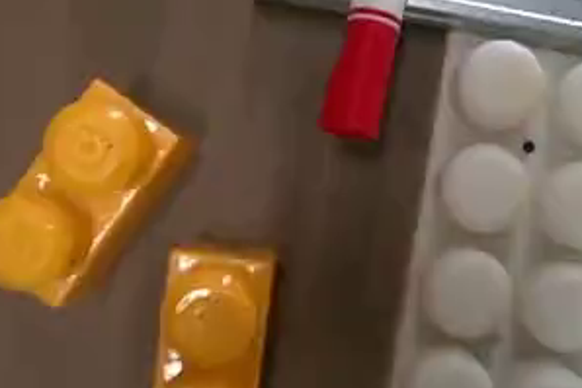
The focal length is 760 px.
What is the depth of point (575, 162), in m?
0.23
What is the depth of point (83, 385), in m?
0.26
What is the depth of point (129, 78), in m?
0.26
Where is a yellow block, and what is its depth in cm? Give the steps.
Pixel: (209, 357)
Edge pixels: (156, 355), (263, 368)
Size in the image = √((263 − 156)² + (368 − 355)²) = 108 px
Real size ≈ 3.1 cm
Depth = focal length × real size / size in the image = 760 × 3.1 / 108 = 21.8 cm
